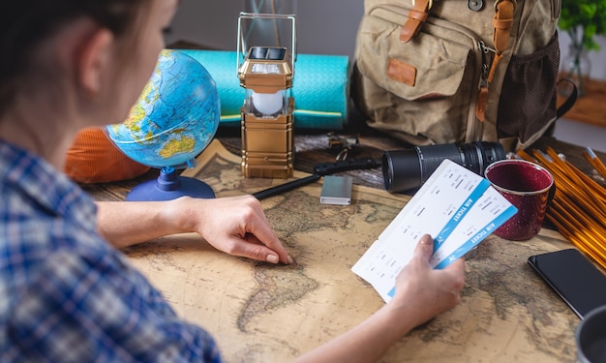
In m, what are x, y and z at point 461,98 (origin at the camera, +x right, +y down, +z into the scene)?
(0.28, -0.15, 1.11)

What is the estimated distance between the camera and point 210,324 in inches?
30.0

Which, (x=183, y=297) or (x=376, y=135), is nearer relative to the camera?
(x=183, y=297)

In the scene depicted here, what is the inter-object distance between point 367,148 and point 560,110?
0.40 metres

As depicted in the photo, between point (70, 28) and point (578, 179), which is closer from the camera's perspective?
point (70, 28)

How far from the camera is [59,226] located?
1.46ft

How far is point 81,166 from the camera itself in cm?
104

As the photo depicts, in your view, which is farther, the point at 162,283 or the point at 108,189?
the point at 108,189

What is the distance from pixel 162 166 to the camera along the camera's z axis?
1010mm

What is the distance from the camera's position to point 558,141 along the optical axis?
4.12 feet

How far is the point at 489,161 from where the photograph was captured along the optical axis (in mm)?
1037

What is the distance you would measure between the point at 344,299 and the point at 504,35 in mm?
524

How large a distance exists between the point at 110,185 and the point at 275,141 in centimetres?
30

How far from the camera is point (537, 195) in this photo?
2.95ft

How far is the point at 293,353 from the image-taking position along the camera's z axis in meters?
0.72

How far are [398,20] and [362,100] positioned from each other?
0.62 ft

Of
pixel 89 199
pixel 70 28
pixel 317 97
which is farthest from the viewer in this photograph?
pixel 317 97

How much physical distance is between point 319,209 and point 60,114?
0.60 metres

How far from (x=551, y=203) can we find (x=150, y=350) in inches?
28.9

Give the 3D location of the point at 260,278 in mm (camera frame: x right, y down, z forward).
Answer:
(-58, 132, 852)

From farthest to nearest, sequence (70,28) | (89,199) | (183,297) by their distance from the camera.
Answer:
(183,297) → (89,199) → (70,28)

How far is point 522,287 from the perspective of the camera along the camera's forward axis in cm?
84

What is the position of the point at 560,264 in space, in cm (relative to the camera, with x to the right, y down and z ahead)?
(36, 12, 87)
